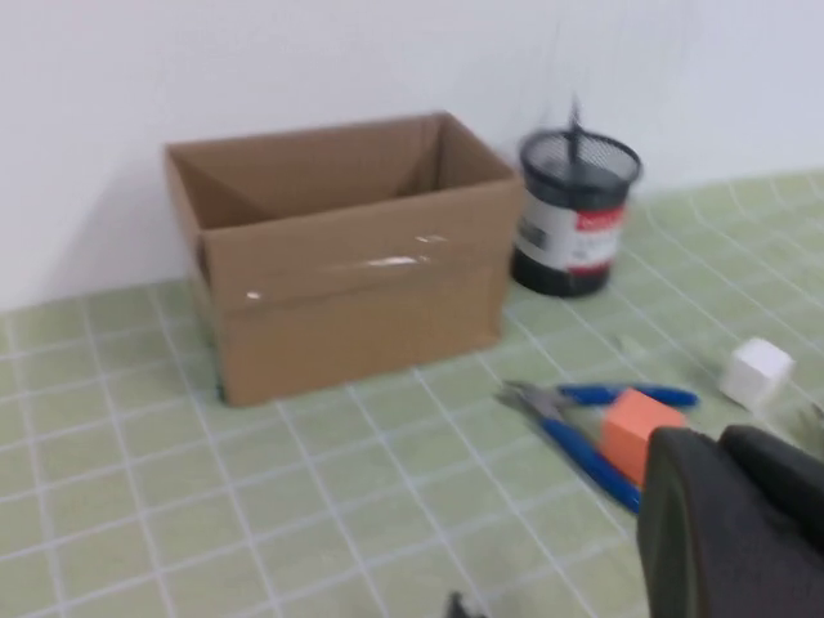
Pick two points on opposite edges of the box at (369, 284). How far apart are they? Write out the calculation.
True span: about 16.6 cm
Edges: (331, 127), (390, 370)
Span in pixels = sqrt((390 - 331)^2 + (370 - 127)^2) = 250 px
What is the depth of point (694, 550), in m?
0.076
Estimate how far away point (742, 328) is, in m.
0.587
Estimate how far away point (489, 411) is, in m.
0.512
